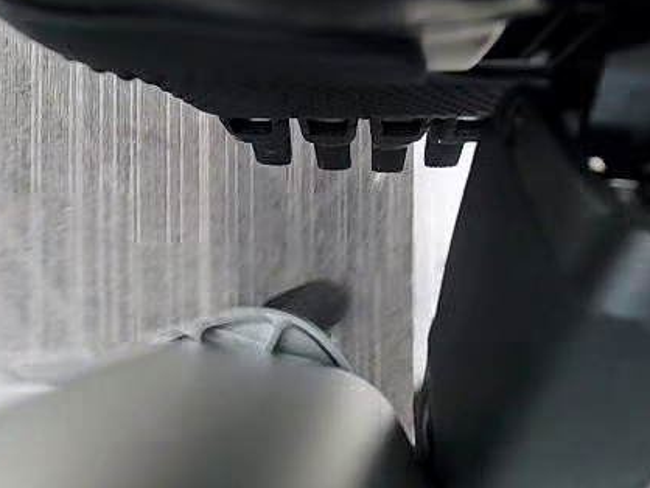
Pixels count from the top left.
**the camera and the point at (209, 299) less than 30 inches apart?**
yes

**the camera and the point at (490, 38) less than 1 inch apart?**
no

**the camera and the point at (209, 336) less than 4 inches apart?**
no

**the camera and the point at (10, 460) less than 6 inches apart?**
yes

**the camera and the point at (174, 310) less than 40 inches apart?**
yes

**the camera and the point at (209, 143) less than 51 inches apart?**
yes

